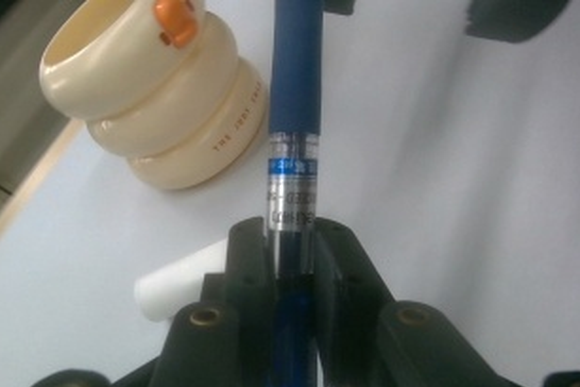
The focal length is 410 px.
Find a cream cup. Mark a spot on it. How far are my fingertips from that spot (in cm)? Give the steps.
Where the fingertips would meet: pixel (283, 253), depth ≈ 11.4 cm
Cream cup: pixel (140, 133), depth ≈ 21.7 cm
Ahead = object depth − fingertip depth = 21.7 − 11.4 = 10.3 cm
Right of the fingertips ≈ -6.6 cm
Down from the fingertips ≈ -5.7 cm
Distance = √(ahead² + right² + down²) = √(10.3² + (-6.6)² + (-5.7)²) = 13.5 cm
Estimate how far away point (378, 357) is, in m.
0.072
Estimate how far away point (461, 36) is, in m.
0.208
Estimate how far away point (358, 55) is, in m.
0.244
